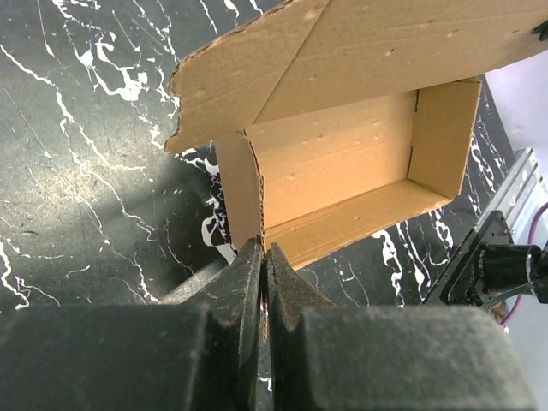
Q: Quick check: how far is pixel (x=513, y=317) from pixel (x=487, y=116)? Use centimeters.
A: Approximately 30.6 cm.
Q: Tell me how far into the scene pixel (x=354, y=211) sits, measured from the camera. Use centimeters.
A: It's 26.0 cm away.
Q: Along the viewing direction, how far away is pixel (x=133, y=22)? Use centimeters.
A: That's 22.5 cm.
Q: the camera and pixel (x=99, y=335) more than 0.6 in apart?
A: Yes
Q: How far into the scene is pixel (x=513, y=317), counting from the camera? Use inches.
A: The camera is 19.3 in from pixel (x=513, y=317).
